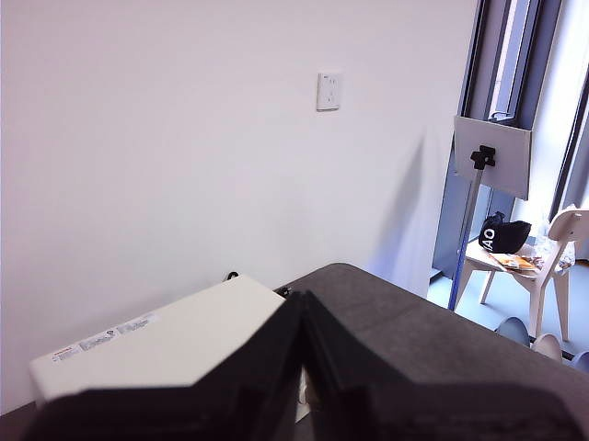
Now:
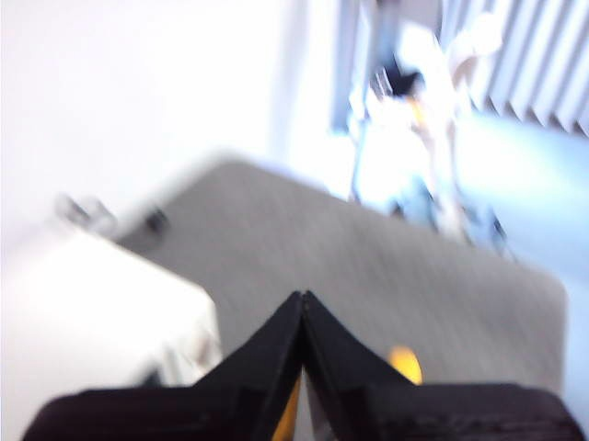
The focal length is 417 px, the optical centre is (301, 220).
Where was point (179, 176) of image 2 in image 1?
[301, 265]
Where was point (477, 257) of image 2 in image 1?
[553, 370]
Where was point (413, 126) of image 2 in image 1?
[513, 266]
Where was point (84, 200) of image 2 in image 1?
[238, 265]
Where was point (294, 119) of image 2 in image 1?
[397, 241]
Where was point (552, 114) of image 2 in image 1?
out of view
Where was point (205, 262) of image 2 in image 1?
hidden
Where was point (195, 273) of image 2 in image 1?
hidden
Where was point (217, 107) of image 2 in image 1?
[338, 218]
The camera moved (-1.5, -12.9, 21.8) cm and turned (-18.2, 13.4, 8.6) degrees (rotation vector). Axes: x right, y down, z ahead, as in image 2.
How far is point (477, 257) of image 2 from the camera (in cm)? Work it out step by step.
In image 1: (553, 370)
Lens distortion: small
Corrected for the turn = (553, 370) rotated by (18.2, -13.4, -8.6) degrees = (434, 197)
Shift in y = 197 − 257 = -60 px
Pixels from centre = 197 − 220 = -23 px
Depth = (focal length × move down − pixels from centre × move ahead) / shift = (417 × (-12.9) − (-23) × 21.8) / (-60) = (-5379.3 − (-501.4)) / (-60) = -4877.9 / (-60) = 81.3 cm
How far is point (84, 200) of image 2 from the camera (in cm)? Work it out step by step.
In image 1: (238, 265)
Lens distortion: small
Corrected for the turn = (238, 265) rotated by (18.2, -13.4, -8.6) degrees = (128, 147)
Shift in y = 147 − 200 = -53 px
Pixels from centre = 147 − 220 = -73 px
Depth = (focal length × move down − pixels from centre × move ahead) / shift = (417 × (-12.9) − (-73) × 21.8) / (-53) = (-5379.3 − (-1591.4)) / (-53) = -3787.9 / (-53) = 71.5 cm
